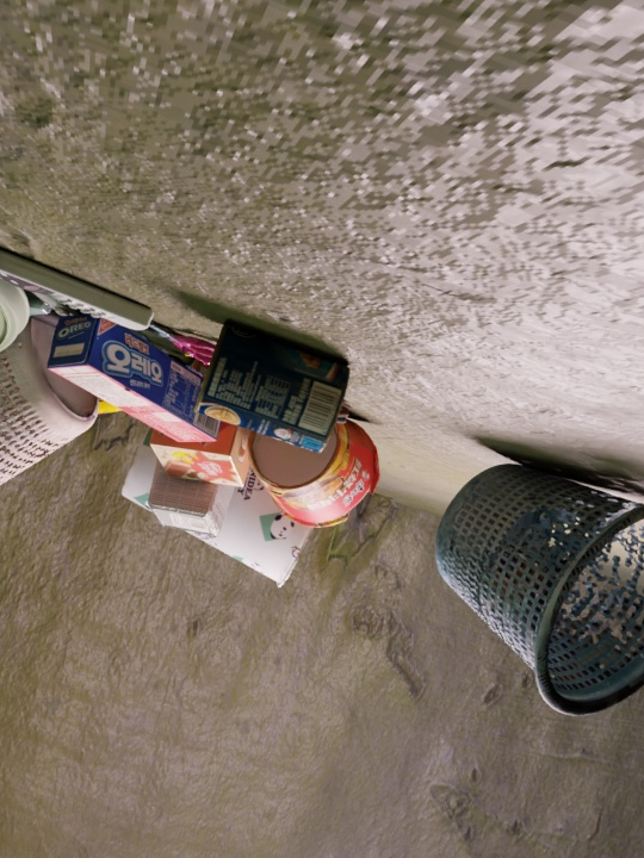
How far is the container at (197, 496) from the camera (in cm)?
131.2
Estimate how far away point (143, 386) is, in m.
1.04
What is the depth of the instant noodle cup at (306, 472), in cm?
123.9
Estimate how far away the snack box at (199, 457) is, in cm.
123.0
